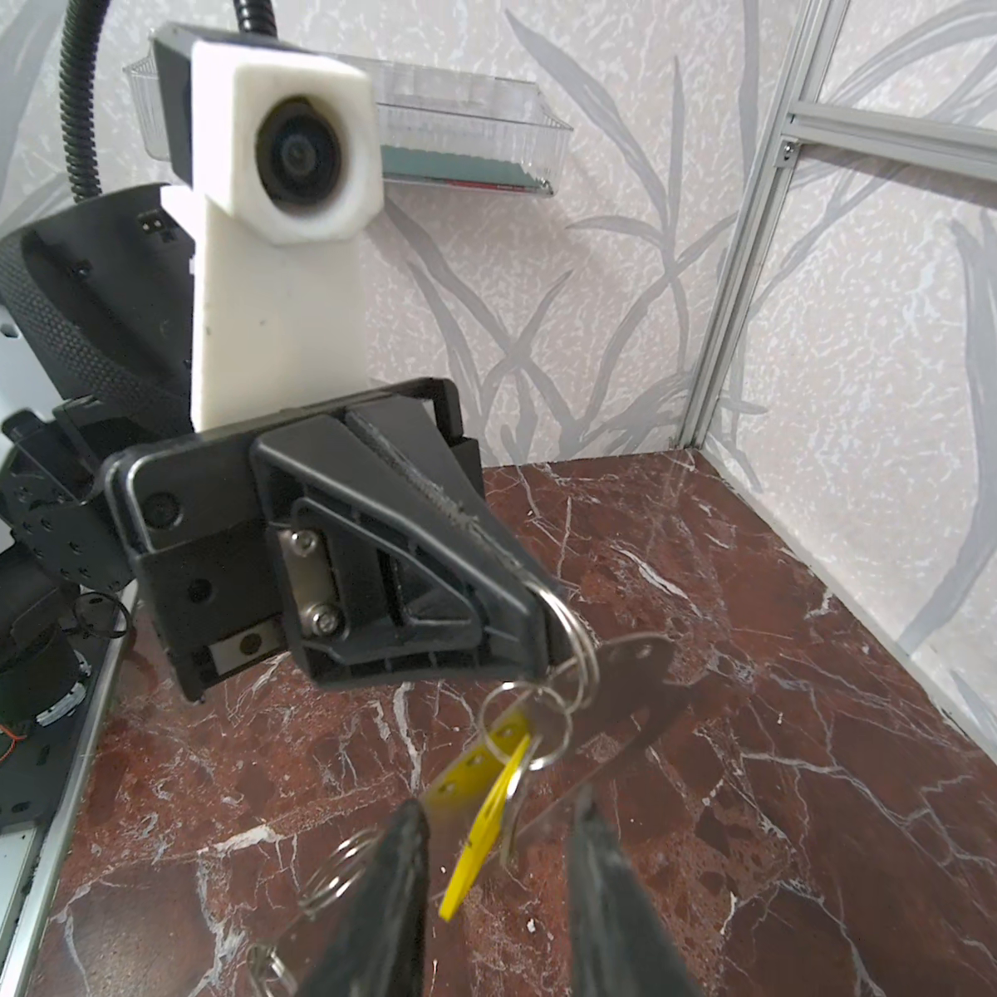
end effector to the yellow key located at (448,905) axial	6.6 cm
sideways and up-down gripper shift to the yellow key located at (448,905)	left: 1.5 cm, down: 13.8 cm
